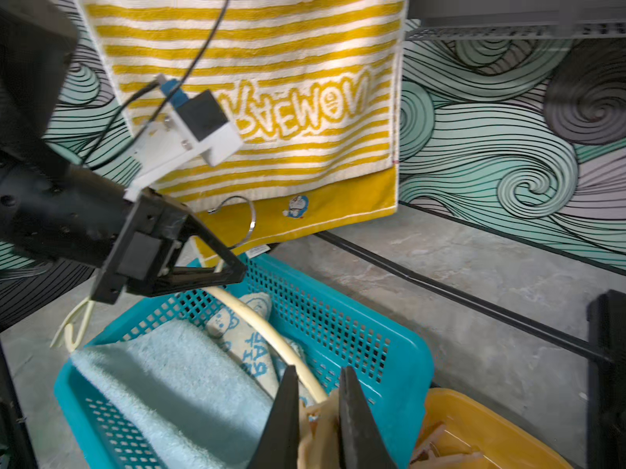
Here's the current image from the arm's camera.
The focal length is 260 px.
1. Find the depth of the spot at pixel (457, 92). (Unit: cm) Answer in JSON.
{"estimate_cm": 50}
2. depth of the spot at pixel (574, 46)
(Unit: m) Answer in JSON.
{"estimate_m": 0.38}
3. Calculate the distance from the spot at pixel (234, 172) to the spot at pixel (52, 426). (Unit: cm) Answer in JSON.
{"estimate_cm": 40}
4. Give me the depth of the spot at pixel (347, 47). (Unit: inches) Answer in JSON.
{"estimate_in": 12}
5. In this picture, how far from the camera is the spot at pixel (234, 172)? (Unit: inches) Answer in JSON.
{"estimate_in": 14}
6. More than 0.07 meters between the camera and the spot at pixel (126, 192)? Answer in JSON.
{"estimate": true}
